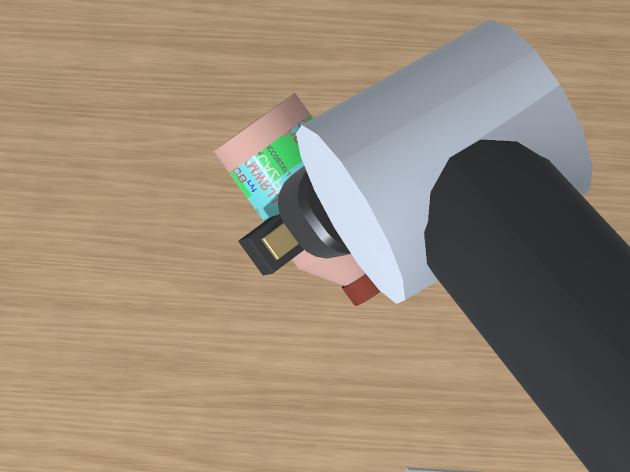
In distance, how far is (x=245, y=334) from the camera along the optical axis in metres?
1.894

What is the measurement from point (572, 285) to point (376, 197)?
0.092m

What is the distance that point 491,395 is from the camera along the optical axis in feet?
6.152

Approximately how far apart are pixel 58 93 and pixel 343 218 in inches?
53.09

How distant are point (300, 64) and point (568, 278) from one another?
1439 mm

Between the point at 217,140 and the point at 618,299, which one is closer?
the point at 618,299

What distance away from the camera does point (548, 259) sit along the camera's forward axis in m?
0.599

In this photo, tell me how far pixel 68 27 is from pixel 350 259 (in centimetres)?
120.4

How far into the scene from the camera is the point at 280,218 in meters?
0.861

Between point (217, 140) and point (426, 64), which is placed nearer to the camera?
point (426, 64)

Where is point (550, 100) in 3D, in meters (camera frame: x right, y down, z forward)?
(0.097, -0.056, 0.652)

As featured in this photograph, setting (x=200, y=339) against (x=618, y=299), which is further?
(x=200, y=339)

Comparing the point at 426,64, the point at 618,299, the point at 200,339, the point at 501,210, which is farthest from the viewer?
the point at 200,339

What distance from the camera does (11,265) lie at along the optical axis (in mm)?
1917

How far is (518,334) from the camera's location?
59.8cm

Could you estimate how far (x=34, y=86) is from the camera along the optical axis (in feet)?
6.532

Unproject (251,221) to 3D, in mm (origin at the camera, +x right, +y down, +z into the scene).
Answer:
(-78, -18, 1939)

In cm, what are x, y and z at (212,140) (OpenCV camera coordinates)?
(-12.8, -11.9, 197.2)

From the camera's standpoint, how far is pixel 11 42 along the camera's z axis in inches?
79.10

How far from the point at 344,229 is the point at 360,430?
117.9 cm

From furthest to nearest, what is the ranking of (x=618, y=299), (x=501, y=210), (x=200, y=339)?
(x=200, y=339) → (x=501, y=210) → (x=618, y=299)

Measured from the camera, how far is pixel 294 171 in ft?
2.896

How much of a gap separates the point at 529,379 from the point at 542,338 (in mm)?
19
